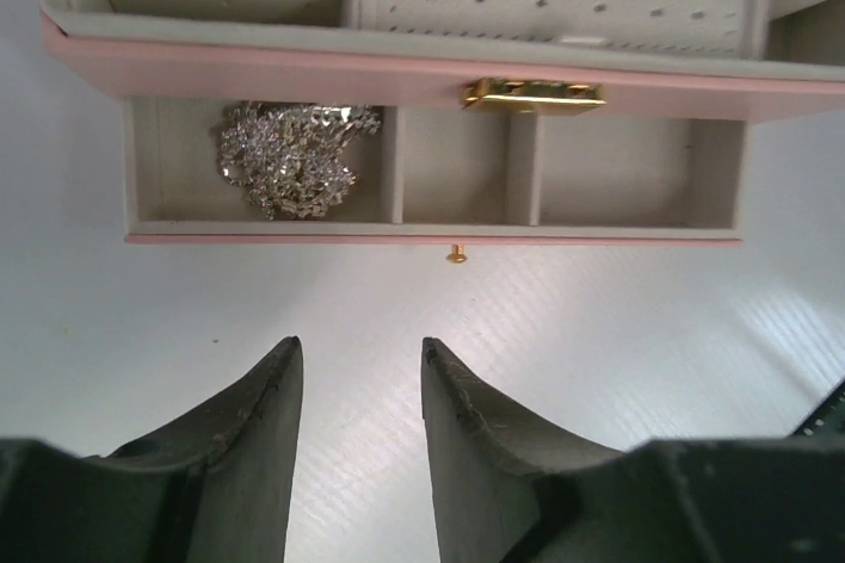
[request] Do we move right or left to line up with the gold clasp at [532, 93]?
[reply] For alignment with the gold clasp at [532, 93], the direction of travel is right.
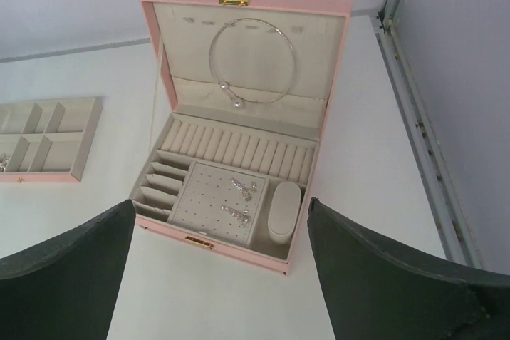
[request] Do we move right or left to line up with the box at [164, 64]?
[reply] For alignment with the box at [164, 64], the direction of travel is left.
